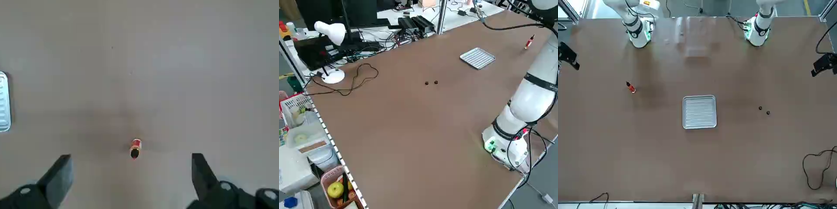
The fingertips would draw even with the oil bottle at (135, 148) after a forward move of 41 cm.
